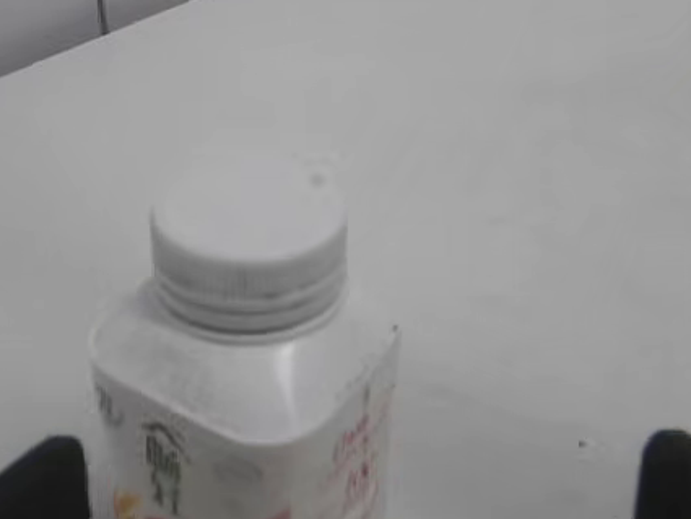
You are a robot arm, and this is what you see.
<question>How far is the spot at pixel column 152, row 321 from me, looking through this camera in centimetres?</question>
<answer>~16.8 centimetres</answer>
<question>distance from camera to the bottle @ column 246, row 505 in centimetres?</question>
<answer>~16.4 centimetres</answer>
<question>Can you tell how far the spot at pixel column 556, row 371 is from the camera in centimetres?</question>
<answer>~28.7 centimetres</answer>
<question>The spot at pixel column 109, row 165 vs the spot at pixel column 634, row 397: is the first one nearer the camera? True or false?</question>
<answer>false</answer>
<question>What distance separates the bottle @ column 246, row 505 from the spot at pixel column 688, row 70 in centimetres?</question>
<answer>~47.1 centimetres</answer>
